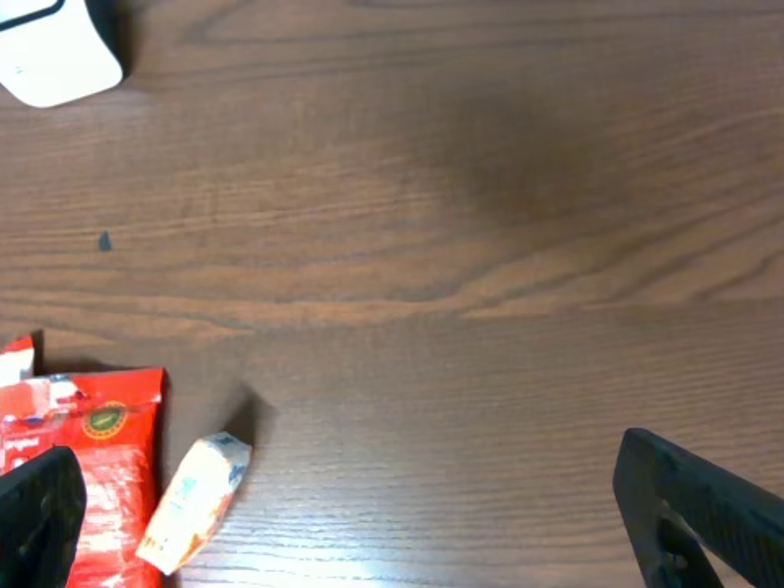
[request] If the goal is to close the gap to the white scanner, should the gripper travel up or down in the image?
[reply] up
[request] Which side of the red snack bag near 82,410 are the gripper jaws on in the image, right or left?
[reply] right
[request] Should the gripper move right or left so that it ends up closer to the white scanner?
[reply] left
[request] To bring the white scanner over to the red snack bag near 82,410, does the robot need to move it down or up in the image?
[reply] down
[request] Would the fingertips end up short of the red snack bag near 82,410 if the gripper moved forward exactly 40cm? Write 1 for yes and 0 for no.
[reply] 0
